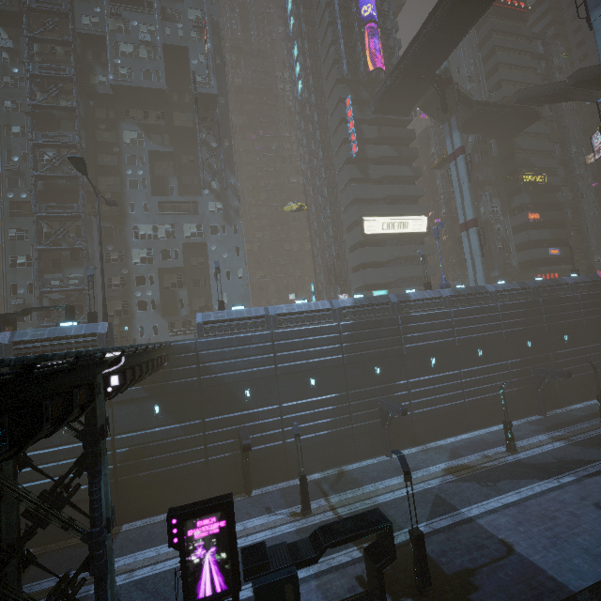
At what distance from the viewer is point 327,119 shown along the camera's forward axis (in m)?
47.3

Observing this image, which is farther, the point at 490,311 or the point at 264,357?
the point at 490,311

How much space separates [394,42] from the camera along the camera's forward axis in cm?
4378

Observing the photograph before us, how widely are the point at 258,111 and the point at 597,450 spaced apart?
78657 millimetres

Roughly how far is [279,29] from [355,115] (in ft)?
167

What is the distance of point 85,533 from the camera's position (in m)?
9.08

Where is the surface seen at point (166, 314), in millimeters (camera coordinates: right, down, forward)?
(-16657, 1695, 37406)

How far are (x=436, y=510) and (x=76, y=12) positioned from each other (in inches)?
2322

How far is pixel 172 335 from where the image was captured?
36.8 m

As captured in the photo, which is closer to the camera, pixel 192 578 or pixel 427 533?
pixel 192 578

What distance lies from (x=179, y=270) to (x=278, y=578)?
3424 centimetres

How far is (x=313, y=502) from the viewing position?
20578 mm

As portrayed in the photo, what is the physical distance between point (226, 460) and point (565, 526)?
2076 centimetres

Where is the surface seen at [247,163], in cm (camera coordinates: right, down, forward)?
(-1181, -3041, 6688)

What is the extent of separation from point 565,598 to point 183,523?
1544cm

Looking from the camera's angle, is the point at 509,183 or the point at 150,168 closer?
the point at 150,168

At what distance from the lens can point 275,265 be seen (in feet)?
217

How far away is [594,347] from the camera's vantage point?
3447cm

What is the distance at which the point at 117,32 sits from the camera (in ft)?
116

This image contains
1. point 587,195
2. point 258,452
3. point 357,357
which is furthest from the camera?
point 587,195

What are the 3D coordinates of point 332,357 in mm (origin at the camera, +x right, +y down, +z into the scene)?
(2801, 4913, 25984)

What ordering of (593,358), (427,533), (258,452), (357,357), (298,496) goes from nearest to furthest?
(427,533) < (298,496) < (258,452) < (357,357) < (593,358)

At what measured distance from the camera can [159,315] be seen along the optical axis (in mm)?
35781
